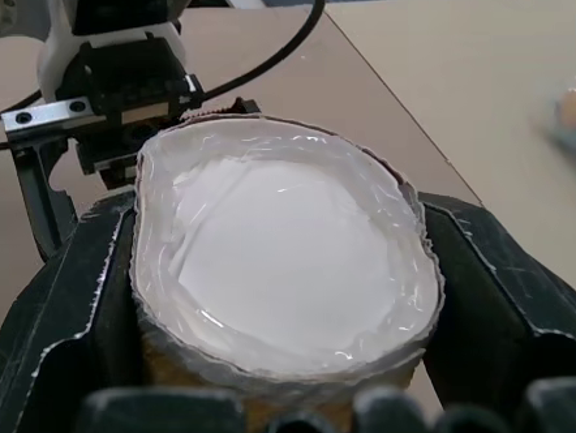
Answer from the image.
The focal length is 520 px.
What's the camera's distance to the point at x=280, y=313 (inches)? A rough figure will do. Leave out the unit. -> 3
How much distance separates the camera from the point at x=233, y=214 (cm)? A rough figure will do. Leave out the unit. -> 8
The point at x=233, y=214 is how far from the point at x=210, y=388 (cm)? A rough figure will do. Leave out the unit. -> 3
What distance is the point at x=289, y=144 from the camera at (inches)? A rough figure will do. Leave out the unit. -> 4
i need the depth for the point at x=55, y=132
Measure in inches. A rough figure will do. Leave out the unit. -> 7
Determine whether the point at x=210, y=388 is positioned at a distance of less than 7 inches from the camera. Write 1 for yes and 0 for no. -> 1
